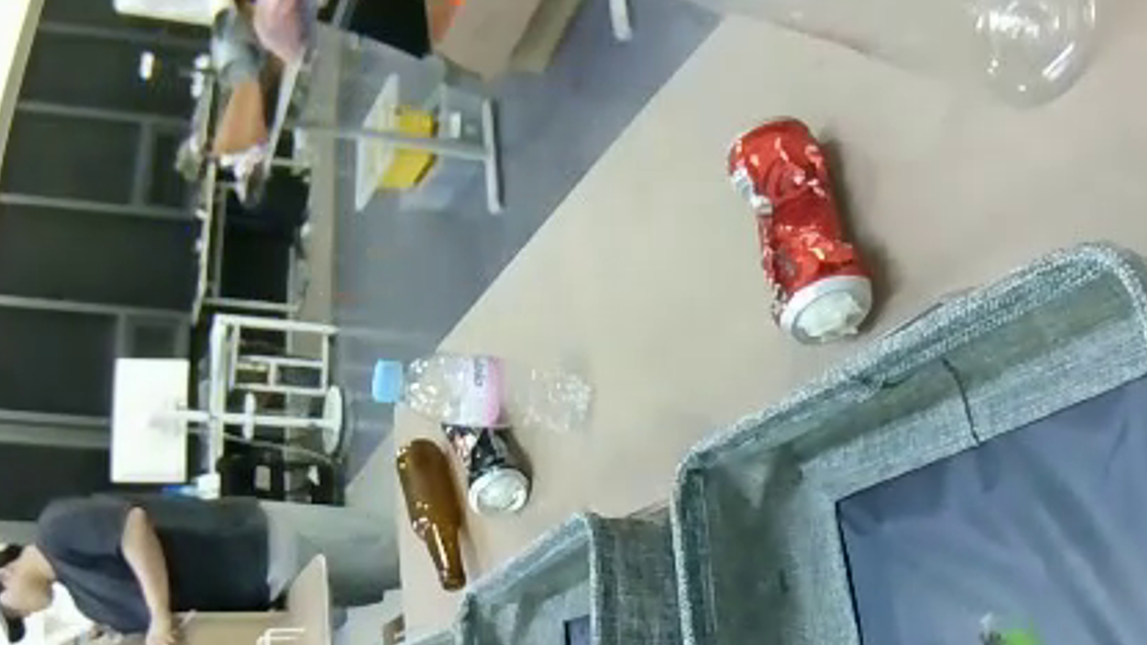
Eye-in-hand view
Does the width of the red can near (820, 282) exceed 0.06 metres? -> No
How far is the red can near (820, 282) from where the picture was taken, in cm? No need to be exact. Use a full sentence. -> From the viewpoint of this photo, the red can near (820, 282) is 49 centimetres away.
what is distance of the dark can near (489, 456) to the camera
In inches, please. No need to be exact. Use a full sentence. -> Looking through the camera, the dark can near (489, 456) is about 36 inches away.
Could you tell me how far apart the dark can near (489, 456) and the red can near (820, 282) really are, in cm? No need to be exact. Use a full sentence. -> The distance separating the dark can near (489, 456) and the red can near (820, 282) is roughly 50 centimetres.
